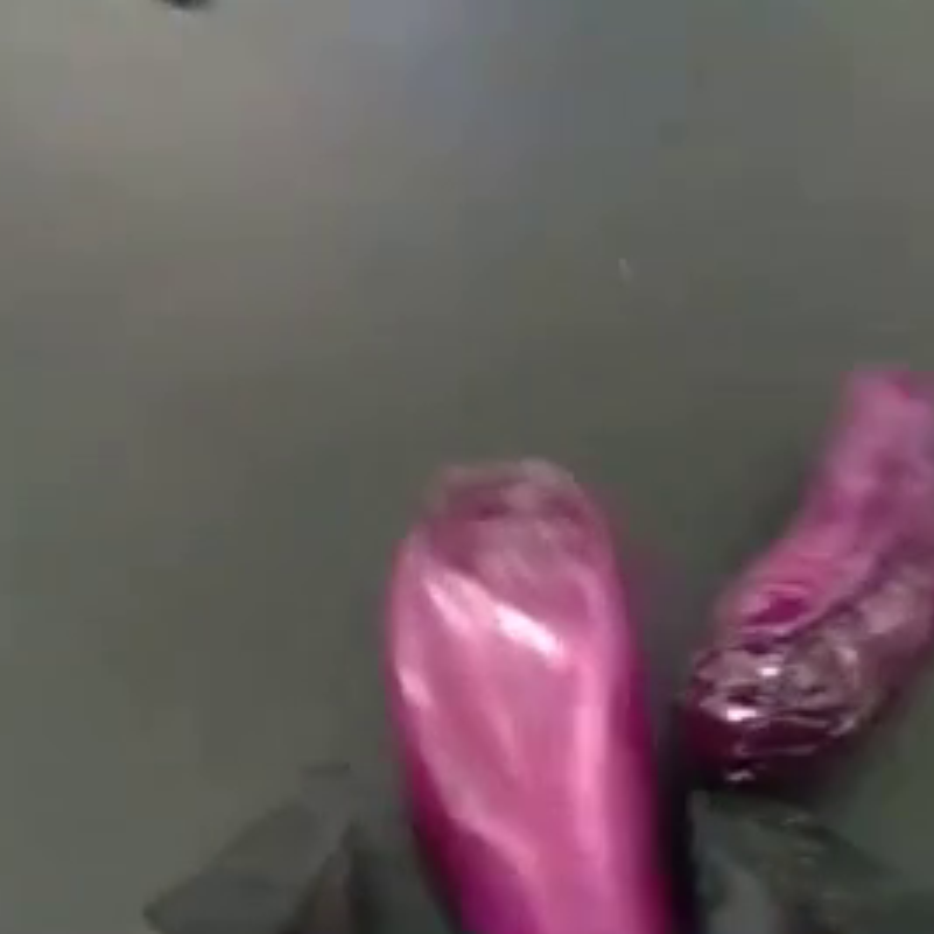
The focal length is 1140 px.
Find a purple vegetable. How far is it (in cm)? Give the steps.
Location: (519, 708)
Edges: (418, 818), (650, 785)
Apparent size = √((650 − 418)² + (818 − 785)²) = 234 px
Actual size ≈ 1.9 cm
Depth = focal length × actual size / apparent size = 1140 × 1.9 / 234 = 9.3 cm
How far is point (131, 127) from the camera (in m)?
0.166
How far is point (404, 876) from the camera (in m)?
0.100
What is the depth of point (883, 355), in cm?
13.4
